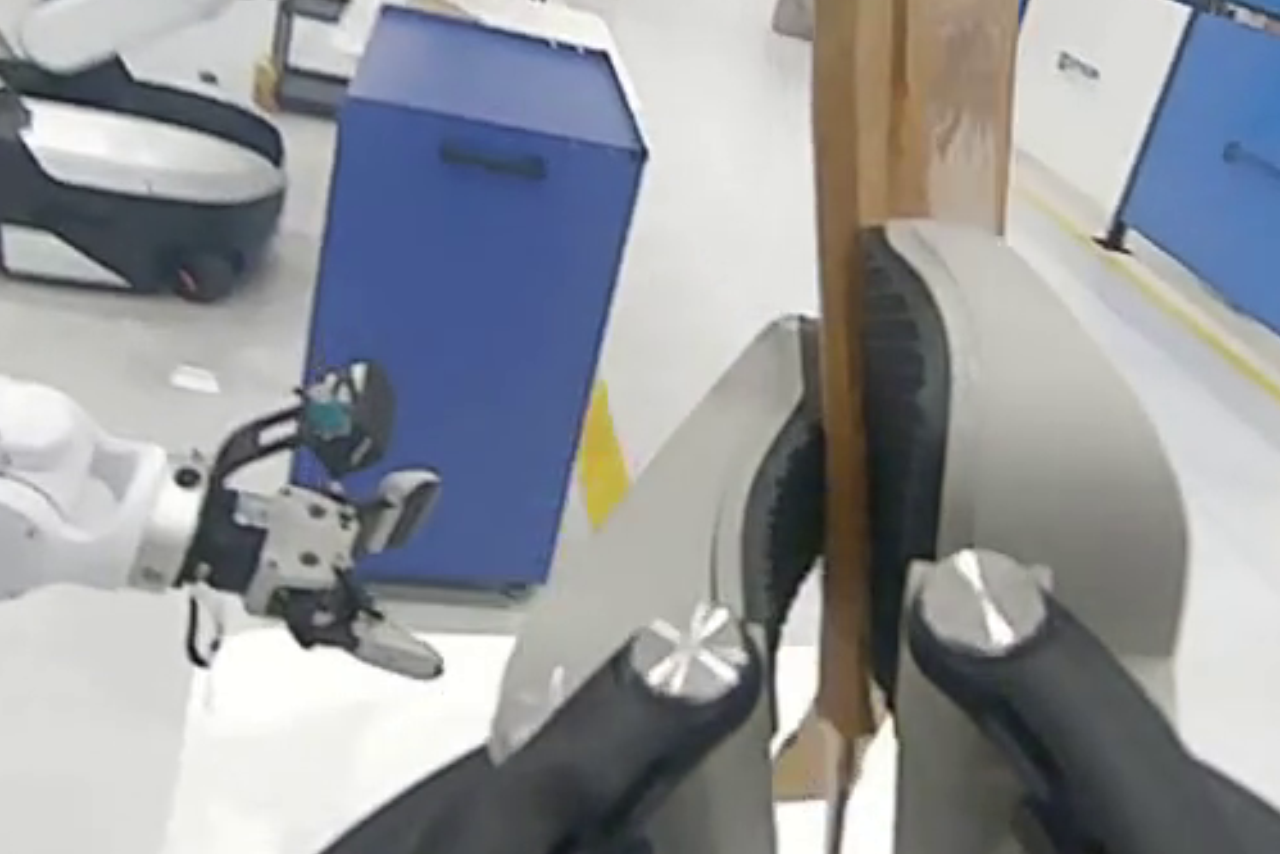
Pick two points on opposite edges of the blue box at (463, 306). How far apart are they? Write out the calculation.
Physical size ≈ 40.5 cm
Edge pixels: (318, 274), (603, 337)
Size in the image = sqrt((603 - 318)^2 + (337 - 274)^2) = 292 px
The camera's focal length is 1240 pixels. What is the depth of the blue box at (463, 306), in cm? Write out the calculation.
Distance from the camera = focal length * physical size / size in the image = 1240 * 40.5 / 292 = 172.0 cm
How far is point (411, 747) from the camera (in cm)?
85.1
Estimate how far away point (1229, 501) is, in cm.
351.2
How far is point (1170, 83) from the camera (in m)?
5.279
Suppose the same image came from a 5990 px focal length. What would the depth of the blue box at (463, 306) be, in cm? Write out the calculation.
Distance from the camera = focal length * physical size / size in the image = 5990 * 40.5 / 292 = 830.8 cm
